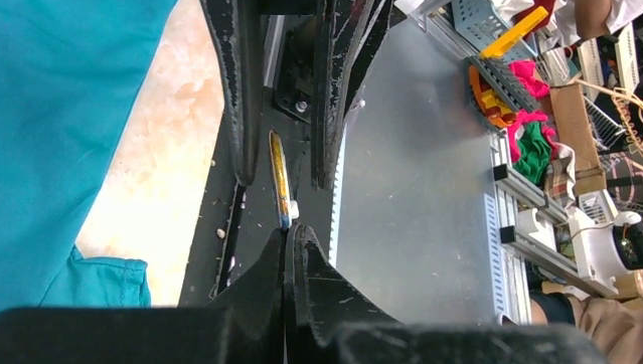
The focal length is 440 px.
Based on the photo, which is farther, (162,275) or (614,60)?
(614,60)

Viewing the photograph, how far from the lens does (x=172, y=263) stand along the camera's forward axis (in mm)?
357

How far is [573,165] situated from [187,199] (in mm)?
1105

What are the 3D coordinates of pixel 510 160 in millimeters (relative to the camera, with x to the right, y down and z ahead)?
(383, -44, 910)

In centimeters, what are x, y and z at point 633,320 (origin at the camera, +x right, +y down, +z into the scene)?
(66.6, 29.7, 97.0)

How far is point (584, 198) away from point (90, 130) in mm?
1196

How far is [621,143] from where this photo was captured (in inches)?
115.18

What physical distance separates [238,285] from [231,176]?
0.34 metres

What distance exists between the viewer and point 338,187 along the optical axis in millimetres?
522

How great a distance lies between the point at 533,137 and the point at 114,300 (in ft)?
3.69

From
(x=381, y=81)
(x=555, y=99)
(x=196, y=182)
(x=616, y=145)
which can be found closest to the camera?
(x=196, y=182)

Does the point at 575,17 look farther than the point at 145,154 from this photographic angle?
Yes

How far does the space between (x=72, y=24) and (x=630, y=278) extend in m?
1.19

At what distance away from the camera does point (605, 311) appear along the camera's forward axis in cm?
102.0

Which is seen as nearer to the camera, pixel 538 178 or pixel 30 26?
pixel 30 26

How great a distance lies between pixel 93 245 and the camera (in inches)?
12.43

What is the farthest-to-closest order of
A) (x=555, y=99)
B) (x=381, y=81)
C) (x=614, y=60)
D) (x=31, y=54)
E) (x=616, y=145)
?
(x=614, y=60), (x=616, y=145), (x=555, y=99), (x=381, y=81), (x=31, y=54)

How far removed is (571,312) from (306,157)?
879 millimetres

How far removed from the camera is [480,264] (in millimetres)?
699

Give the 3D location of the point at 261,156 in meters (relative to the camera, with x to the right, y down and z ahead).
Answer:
(-0.064, -0.027, 0.454)

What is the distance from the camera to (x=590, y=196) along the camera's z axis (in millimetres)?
1156

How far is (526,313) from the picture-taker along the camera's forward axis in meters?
0.76

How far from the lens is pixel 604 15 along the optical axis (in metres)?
1.50
